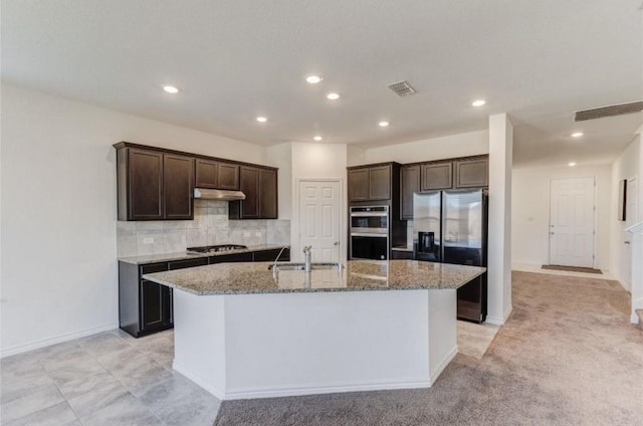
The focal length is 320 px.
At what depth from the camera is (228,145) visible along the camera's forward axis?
5328 millimetres

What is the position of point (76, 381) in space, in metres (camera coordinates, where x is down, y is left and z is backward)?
(1.42, 2.06, -2.71)

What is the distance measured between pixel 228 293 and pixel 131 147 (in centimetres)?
261

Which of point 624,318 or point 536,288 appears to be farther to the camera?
point 536,288

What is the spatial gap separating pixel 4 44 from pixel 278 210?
12.7ft

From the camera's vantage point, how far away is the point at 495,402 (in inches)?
93.5

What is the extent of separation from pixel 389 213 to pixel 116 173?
3.80 metres

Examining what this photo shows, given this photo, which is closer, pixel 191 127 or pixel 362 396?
pixel 362 396

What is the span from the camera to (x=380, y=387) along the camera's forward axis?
8.28ft

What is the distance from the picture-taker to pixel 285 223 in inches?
222

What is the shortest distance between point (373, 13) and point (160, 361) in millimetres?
3411

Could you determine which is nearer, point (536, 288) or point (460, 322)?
point (460, 322)

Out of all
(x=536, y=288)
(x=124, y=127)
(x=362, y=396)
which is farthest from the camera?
(x=536, y=288)

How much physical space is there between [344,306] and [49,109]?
370cm

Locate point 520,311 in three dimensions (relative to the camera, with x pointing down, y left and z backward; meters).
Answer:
(1.41, -2.84, -4.58)

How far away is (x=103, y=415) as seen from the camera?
225 centimetres

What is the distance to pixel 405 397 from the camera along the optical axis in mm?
2420

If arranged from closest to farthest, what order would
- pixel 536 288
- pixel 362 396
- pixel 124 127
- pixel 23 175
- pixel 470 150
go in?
pixel 362 396
pixel 23 175
pixel 124 127
pixel 470 150
pixel 536 288

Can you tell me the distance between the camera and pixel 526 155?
6.60 metres

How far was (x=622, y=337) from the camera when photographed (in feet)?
12.0

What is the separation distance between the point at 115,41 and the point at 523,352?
455 cm

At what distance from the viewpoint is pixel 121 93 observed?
3.37 m

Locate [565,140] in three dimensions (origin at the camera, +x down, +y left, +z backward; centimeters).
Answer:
(-121, -406, -537)
